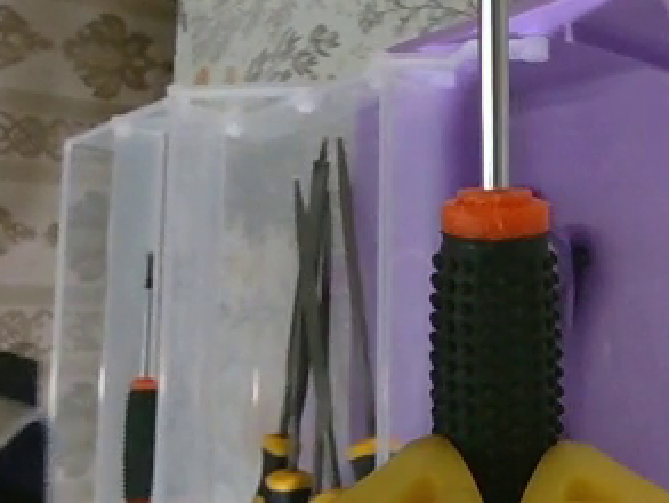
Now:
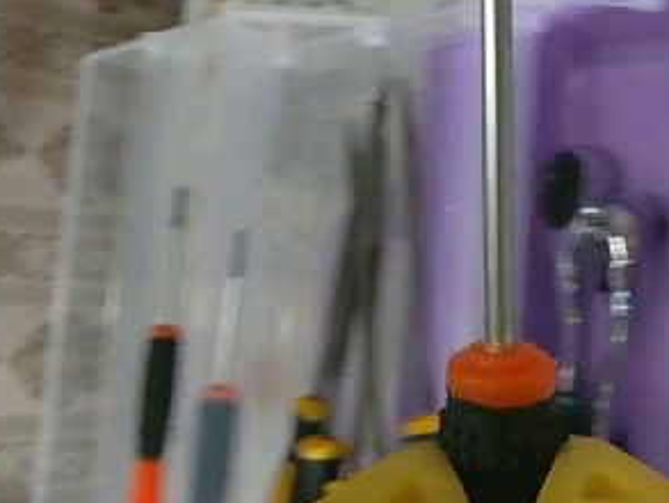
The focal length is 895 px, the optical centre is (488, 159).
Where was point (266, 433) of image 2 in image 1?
[235, 474]
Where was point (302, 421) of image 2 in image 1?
[270, 457]
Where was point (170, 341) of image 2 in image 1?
[150, 394]
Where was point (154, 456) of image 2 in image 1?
[140, 501]
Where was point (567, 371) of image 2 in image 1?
hidden
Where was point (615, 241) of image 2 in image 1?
hidden
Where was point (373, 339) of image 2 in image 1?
[325, 376]
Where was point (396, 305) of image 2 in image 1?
[342, 343]
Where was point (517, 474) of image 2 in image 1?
on the gripper
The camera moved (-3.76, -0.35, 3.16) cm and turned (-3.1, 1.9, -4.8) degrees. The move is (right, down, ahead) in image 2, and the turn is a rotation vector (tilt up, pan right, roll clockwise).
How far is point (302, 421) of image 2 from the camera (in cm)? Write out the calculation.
Same point in image 1: (270, 457)
Lens distortion: small
With the camera's turn undone = (270, 457) rotated by (3.1, -1.9, 4.8) degrees = (220, 386)
Disparity in x = 220 - 302 = -82 px
Pixels from centre = 220 - 488 = -268 px
Depth = (focal length * move right - pixels from centre * move ahead) / disparity = (895 * (-3.76) - (-268) * 3.16) / (-82) = (-3365.2 - (-846.88)) / (-82) = -2518.32 / (-82) = 30.7 cm
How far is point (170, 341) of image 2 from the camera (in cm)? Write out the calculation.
Same point in image 1: (150, 394)
Lens distortion: small
With the camera's turn undone = (150, 394) rotated by (3.1, -1.9, 4.8) degrees = (103, 316)
Disparity in x = 103 - 170 = -67 px
Pixels from centre = 103 - 488 = -385 px
Depth = (focal length * move right - pixels from centre * move ahead) / disparity = (895 * (-3.76) - (-385) * 3.16) / (-67) = (-3365.2 - (-1216.6)) / (-67) = -2148.6 / (-67) = 32.1 cm
